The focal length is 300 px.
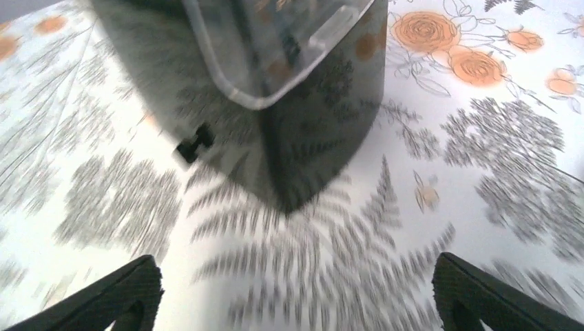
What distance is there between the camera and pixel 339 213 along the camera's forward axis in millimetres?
132

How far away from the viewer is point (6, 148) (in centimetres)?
16.6

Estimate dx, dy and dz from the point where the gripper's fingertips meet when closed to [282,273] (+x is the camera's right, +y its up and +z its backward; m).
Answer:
(-0.006, -0.009, -0.026)

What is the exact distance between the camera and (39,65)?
7.82 inches

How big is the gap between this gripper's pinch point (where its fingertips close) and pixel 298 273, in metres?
0.03

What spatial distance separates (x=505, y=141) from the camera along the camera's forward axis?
0.14 meters

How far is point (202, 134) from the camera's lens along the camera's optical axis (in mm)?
120

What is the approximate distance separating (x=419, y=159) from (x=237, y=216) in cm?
9.0

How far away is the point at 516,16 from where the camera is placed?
0.18m

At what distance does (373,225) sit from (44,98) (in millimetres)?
210

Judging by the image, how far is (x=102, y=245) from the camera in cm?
13.3

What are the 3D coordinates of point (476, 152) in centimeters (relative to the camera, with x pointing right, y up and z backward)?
(8.8, 0.8, -14.1)

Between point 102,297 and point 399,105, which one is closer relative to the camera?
point 102,297

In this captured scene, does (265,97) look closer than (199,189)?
Yes

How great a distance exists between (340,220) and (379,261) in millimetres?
23

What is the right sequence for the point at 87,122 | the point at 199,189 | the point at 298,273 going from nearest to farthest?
the point at 298,273
the point at 199,189
the point at 87,122

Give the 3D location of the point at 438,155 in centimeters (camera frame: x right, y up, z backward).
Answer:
(7.0, 0.6, -14.2)

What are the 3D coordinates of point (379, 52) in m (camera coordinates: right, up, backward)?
(0.036, 0.048, -0.124)

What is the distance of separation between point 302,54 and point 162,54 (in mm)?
46

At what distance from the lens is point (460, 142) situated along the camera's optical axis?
14.4cm

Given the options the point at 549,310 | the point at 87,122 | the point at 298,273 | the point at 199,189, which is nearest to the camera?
the point at 549,310

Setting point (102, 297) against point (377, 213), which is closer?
point (102, 297)

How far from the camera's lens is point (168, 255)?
0.13m

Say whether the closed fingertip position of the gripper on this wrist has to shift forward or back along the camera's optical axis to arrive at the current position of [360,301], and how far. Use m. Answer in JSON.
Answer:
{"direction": "forward", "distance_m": 0.018}

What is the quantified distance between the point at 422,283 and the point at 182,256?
10.0cm

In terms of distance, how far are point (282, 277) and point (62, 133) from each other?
5.95 inches

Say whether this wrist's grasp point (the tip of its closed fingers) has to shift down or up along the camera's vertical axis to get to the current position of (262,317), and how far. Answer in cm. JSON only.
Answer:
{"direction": "down", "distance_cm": 2.4}
